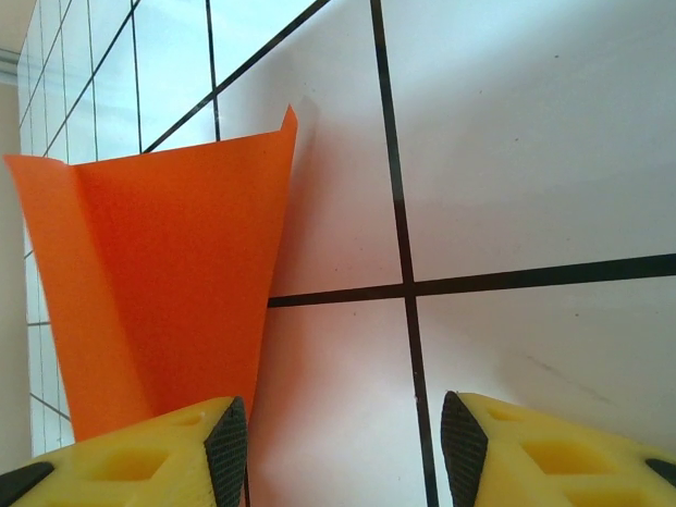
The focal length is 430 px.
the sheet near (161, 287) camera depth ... 16.0 cm.
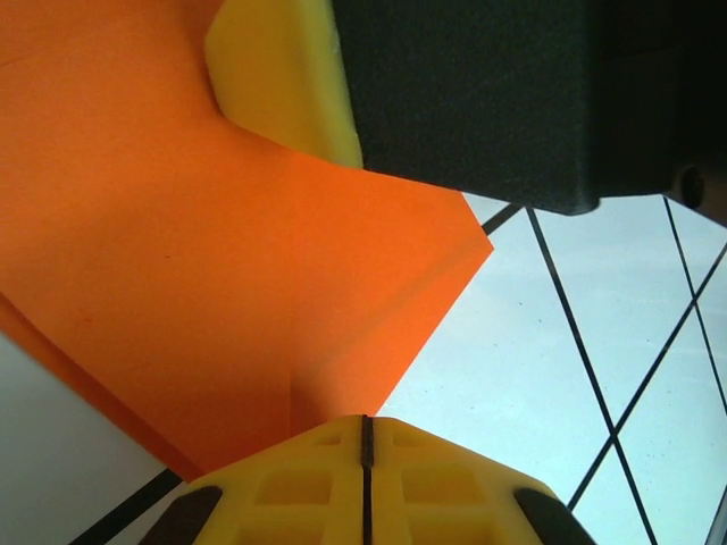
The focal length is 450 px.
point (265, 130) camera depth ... 7.8 cm.
